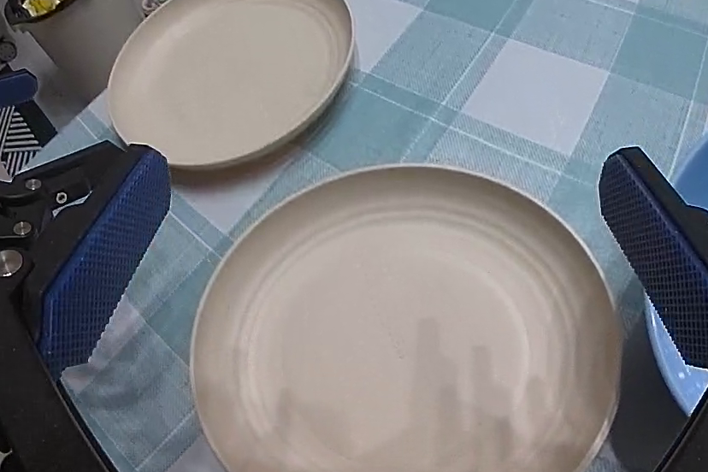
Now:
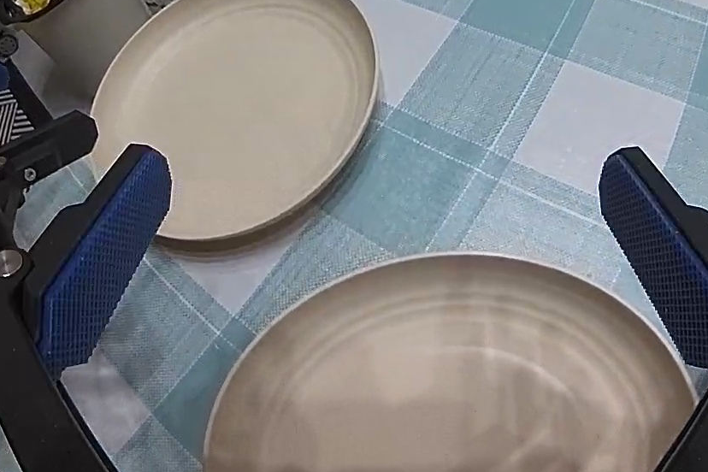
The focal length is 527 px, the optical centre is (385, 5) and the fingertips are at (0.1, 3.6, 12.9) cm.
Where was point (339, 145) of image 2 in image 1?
[317, 98]
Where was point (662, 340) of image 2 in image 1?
[585, 250]
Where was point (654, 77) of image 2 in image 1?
[583, 52]
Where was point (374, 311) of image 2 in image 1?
[341, 219]
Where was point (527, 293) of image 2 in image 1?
[472, 206]
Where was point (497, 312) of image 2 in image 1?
[447, 223]
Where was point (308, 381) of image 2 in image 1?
[284, 281]
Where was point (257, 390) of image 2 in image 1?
[240, 294]
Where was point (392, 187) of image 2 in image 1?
[362, 132]
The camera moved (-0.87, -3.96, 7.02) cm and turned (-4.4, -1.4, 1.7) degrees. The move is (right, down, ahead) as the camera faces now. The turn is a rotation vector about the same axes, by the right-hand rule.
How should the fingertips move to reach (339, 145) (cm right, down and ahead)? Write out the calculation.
Same point in image 1: (317, 98)
Lens distortion: small
Without the rotation = (317, 98) rotated by (4.4, 1.4, -1.7) degrees = (333, 58)
Parallax in y = 58 - 145 = -87 px
Pixels from centre = 58 - 5 = 53 px
Depth = (focal length · move down - pixels from centre · move ahead) / parallax = (527 · (-3.96) - 53 · 7.02) / (-87) = (-2086.92 - 372.06) / (-87) = -2458.98 / (-87) = 28.3 cm
Right of the camera ≈ -2.5 cm
Down from the camera ≈ 7.7 cm
Offset = (right, down, depth) - fingertips = (-2.5, 7.7, 28.3) - (0.1, 3.6, 12.9) = (-2.6, 4.1, 15.4) cm
Is that point where the fingertips would close? no
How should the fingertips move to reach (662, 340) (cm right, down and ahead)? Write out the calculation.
Same point in image 1: (585, 250)
Lens distortion: too large to triangulate
Estimated depth ≈ 15.0 cm
Right of the camera ≈ 10.6 cm
Down from the camera ≈ 12.8 cm
Offset = (right, down, depth) - fingertips = (10.6, 12.8, 15.0) - (0.1, 3.6, 12.9) = (10.5, 9.2, 2.1) cm
Is that point where the fingertips would close? no
